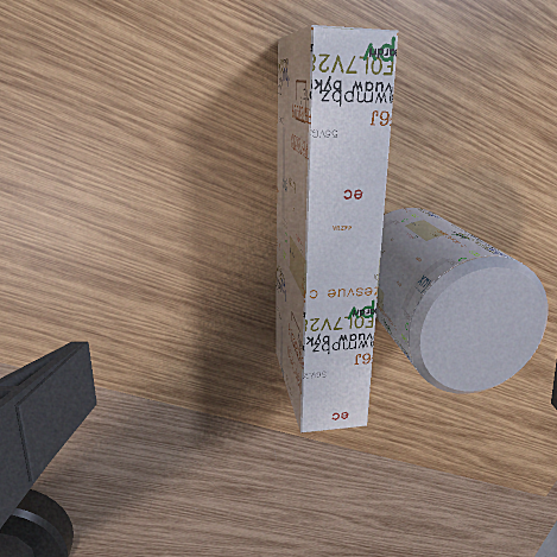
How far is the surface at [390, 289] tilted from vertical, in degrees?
0

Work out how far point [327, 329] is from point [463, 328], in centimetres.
7

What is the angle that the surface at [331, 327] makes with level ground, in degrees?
0

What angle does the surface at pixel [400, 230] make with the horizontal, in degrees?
90

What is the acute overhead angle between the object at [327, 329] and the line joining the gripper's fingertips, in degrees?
88

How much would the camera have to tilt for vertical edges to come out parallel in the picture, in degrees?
68

